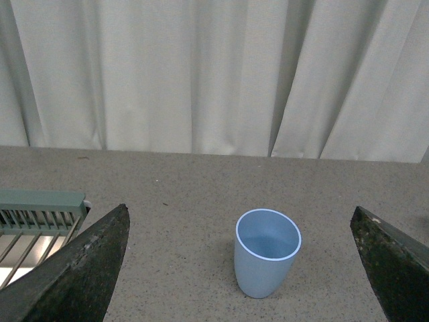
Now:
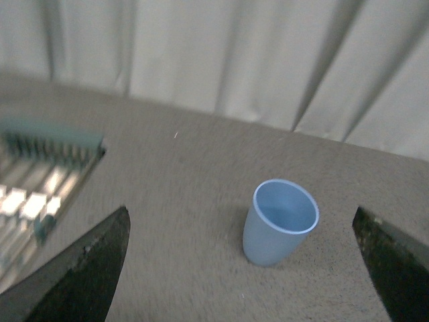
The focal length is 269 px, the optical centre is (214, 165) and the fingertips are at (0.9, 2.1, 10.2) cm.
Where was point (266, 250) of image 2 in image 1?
[259, 281]
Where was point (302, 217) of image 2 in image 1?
[287, 241]
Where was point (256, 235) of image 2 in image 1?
[246, 268]
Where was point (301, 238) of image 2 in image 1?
[290, 262]
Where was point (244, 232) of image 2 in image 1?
[235, 267]
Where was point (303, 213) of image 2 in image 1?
[287, 237]
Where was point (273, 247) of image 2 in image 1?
[265, 277]
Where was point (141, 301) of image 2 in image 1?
out of view
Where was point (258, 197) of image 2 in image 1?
[240, 230]
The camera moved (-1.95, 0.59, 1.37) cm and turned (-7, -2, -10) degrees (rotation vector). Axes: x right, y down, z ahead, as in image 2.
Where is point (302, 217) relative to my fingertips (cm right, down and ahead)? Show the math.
Same point in image 1: (287, 241)
Lens distortion: small
Corrected for the turn = (287, 241) rotated by (7, 2, 10) degrees = (284, 219)
Shift in x = 284 - 302 = -18 px
Pixels from centre = 284 - 214 = 70 px
Depth = (focal length * move right - pixels from centre * move ahead) / shift = (269 * (-1.95) - 70 * 1.37) / (-18) = (-524.55 - 95.9) / (-18) = -620.45 / (-18) = 34.5 cm
Right of the camera = (x - centre x) * depth / focal length = (302 - 214) * 34.5 / 269 = 11.3 cm
Down from the camera = (y - centre y) * depth / focal length = (217 - 165) * 34.5 / 269 = 6.7 cm
Offset = (right, down, depth) - fingertips = (11.3, 6.7, 34.5) - (0.9, 2.1, 10.2) = (10.4, 4.6, 24.3) cm
If I closed now, would that point be between the fingertips? no
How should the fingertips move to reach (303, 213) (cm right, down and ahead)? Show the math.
Same point in image 1: (287, 237)
Lens distortion: small
Corrected for the turn = (287, 237) rotated by (7, 2, 10) degrees = (284, 215)
Shift in x = 284 - 303 = -19 px
Pixels from centre = 284 - 214 = 70 px
Depth = (focal length * move right - pixels from centre * move ahead) / shift = (269 * (-1.95) - 70 * 1.37) / (-19) = (-524.55 - 95.9) / (-19) = -620.45 / (-19) = 32.7 cm
Right of the camera = (x - centre x) * depth / focal length = (303 - 214) * 32.7 / 269 = 10.8 cm
Down from the camera = (y - centre y) * depth / focal length = (213 - 165) * 32.7 / 269 = 5.8 cm
Offset = (right, down, depth) - fingertips = (10.8, 5.8, 32.7) - (0.9, 2.1, 10.2) = (9.9, 3.7, 22.5) cm
If I closed now, would that point be between the fingertips? no
